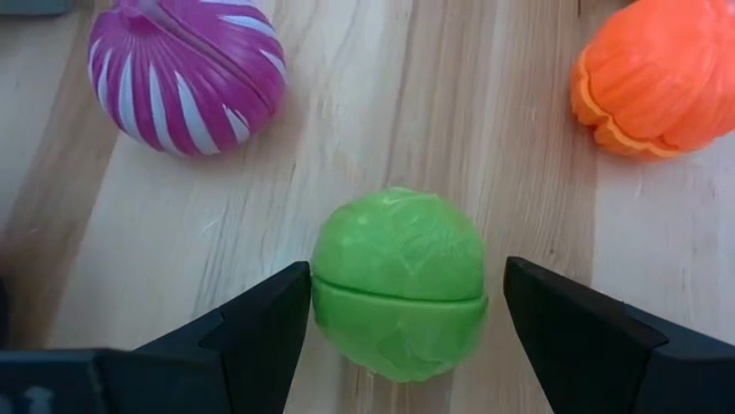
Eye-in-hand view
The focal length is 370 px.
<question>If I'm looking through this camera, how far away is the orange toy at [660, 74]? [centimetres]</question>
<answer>10.8 cm.</answer>
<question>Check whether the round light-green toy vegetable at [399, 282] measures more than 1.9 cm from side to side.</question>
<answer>Yes.</answer>
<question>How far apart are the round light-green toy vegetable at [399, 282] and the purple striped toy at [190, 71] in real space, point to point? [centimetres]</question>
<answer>7.5 cm.</answer>
